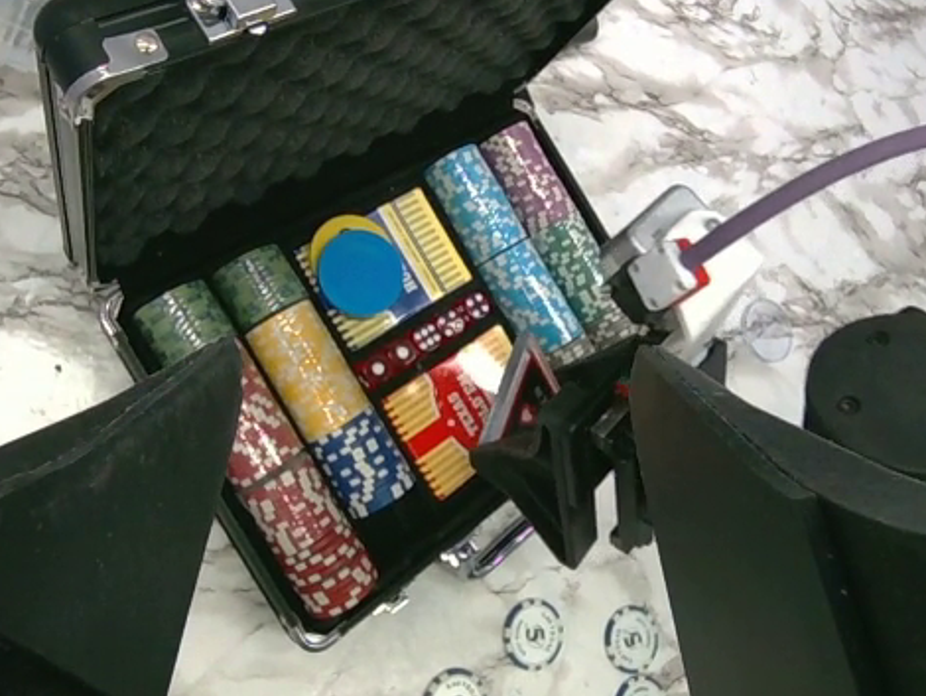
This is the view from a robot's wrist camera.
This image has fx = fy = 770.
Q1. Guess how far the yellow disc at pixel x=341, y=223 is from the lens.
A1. 441 millimeters

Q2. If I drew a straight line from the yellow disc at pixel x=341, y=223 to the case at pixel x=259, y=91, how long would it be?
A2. 151 millimeters

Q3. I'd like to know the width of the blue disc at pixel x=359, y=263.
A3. 47 millimeters

